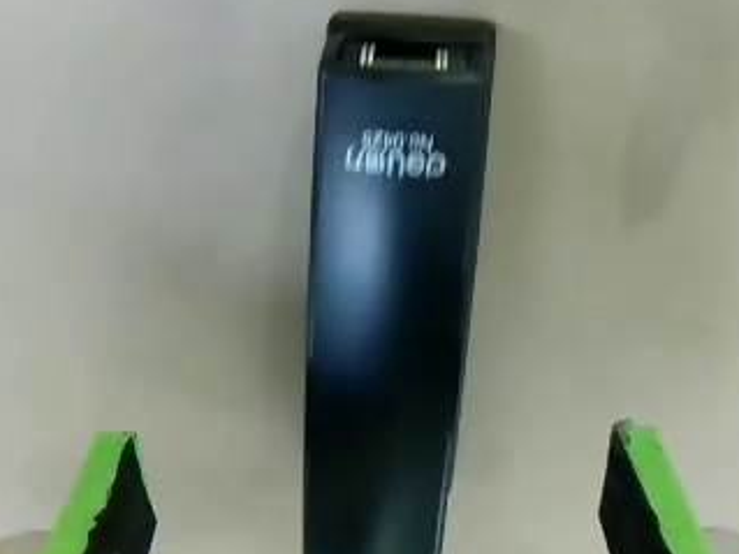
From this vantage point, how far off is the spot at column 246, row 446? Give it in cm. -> Around 22.0 centimeters.
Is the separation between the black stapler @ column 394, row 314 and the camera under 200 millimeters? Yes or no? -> yes
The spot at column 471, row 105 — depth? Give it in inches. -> Depth: 5.1 inches.
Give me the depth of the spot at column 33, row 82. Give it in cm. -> Depth: 17.3 centimeters.
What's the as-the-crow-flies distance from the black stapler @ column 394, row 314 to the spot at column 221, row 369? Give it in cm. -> It comes to 8.0 centimeters.
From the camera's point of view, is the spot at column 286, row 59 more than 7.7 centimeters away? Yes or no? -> yes
